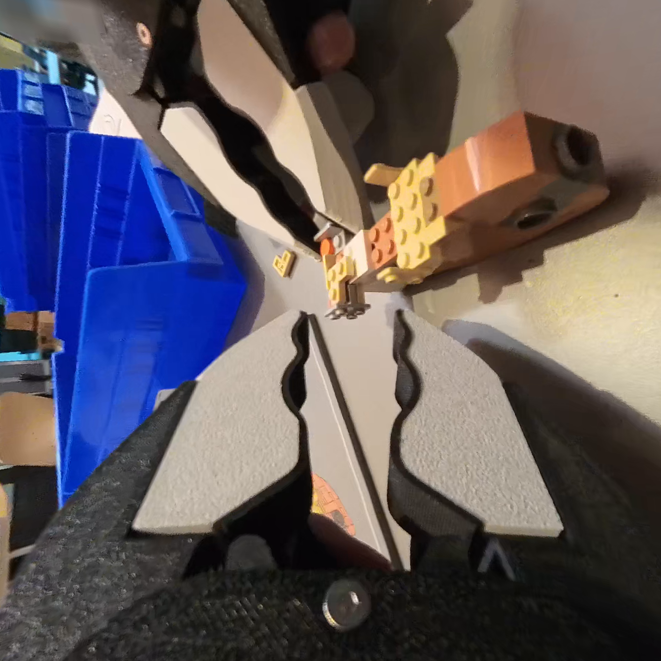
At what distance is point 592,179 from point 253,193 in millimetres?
122

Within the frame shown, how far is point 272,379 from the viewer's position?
0.094 metres

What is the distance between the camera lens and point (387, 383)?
0.177 m

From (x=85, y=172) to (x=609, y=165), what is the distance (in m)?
0.419

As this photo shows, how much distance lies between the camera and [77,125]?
520 mm

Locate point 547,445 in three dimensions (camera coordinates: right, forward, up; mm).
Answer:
(45, 73, -24)

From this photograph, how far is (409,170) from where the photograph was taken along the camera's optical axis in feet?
0.381

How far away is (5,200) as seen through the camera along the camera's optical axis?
1.690ft

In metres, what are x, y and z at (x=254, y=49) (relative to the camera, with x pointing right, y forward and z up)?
(-0.024, 0.129, 0.091)

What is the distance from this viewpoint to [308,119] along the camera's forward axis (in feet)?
0.436

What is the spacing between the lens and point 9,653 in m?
0.049

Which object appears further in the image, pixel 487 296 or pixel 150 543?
pixel 487 296

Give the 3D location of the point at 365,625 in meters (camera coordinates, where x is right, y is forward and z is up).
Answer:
(0.005, 0.046, -0.037)

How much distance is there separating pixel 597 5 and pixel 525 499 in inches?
5.81

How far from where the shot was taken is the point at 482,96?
0.145 m

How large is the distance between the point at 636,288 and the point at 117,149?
418 millimetres

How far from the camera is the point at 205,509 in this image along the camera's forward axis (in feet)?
0.211

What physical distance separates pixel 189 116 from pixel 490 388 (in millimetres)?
155

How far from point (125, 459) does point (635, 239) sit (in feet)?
0.459

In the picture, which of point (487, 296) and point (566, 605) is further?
point (487, 296)
